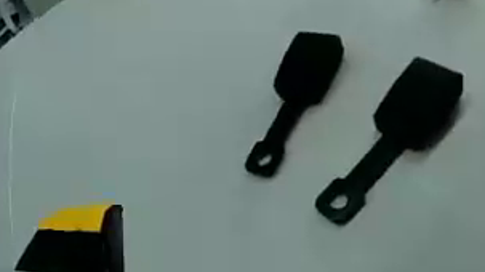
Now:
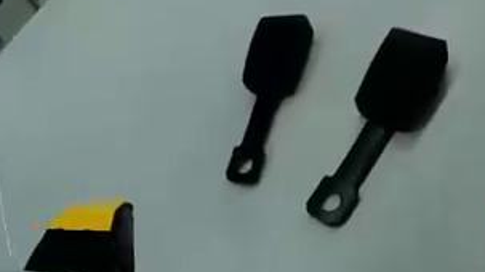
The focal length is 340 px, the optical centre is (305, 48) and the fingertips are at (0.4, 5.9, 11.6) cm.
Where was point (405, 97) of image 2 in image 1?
[420, 120]
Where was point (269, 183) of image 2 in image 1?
[285, 178]
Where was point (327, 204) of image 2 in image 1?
[335, 202]
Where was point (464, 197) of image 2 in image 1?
[467, 211]
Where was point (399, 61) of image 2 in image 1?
[418, 87]
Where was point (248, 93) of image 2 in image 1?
[277, 97]
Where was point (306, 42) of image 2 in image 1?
[336, 59]
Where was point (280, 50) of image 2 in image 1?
[312, 63]
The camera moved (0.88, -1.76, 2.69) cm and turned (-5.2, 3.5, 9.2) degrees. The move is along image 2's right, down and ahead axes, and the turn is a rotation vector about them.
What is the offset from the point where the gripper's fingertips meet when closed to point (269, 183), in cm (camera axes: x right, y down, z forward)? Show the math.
Match in image 1: (285, 178)
Lens distortion: small
With the camera's turn undone = (285, 178) rotated by (5.2, -3.5, -9.2) degrees = (283, 147)
Shift in y = 147 - 183 = -36 px
Pixels from centre = 147 - 48 = 99 px
Depth = (focal length × move down - pixels from centre × move ahead) / shift = (340 × (-1.76) - 99 × 2.69) / (-36) = (-598.4 - 266.31) / (-36) = -864.71 / (-36) = 24.0 cm
Right of the camera ≈ -2.6 cm
Down from the camera ≈ 10.1 cm
From the fingertips = (right, down, depth) - fingertips = (-2.6, 10.1, 24.0) - (0.4, 5.9, 11.6) = (-3.0, 4.2, 12.4) cm
Would the fingertips close on that exact spot? no
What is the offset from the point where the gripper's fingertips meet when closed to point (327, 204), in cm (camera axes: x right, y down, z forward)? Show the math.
Match in image 1: (335, 202)
Lens distortion: large, but it has little effect on this depth
With the camera's turn undone = (335, 202) rotated by (5.2, -3.5, -9.2) degrees = (334, 161)
Shift in y = 161 - 204 = -43 px
Pixels from centre = 161 - 48 = 113 px
Depth = (focal length × move down - pixels from centre × move ahead) / shift = (340 × (-1.76) - 113 × 2.69) / (-43) = (-598.4 - 303.97) / (-43) = -902.37 / (-43) = 21.0 cm
Right of the camera ≈ 1.5 cm
Down from the camera ≈ 10.4 cm
From the fingertips = (right, down, depth) - fingertips = (1.5, 10.4, 21.0) - (0.4, 5.9, 11.6) = (1.1, 4.5, 9.4) cm
Would the fingertips close on that exact spot? no
